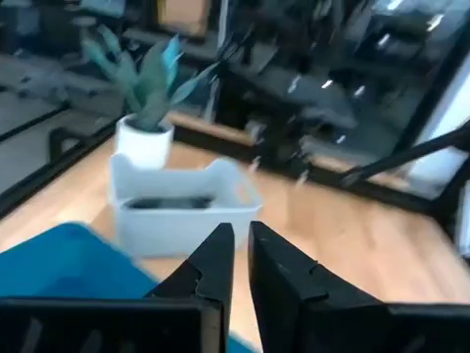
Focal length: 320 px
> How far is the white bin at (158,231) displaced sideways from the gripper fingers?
Estimate: 7.2 centimetres left.
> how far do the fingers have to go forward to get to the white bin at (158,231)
24.8 centimetres along the approach axis.
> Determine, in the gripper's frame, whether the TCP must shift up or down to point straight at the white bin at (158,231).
Go down.
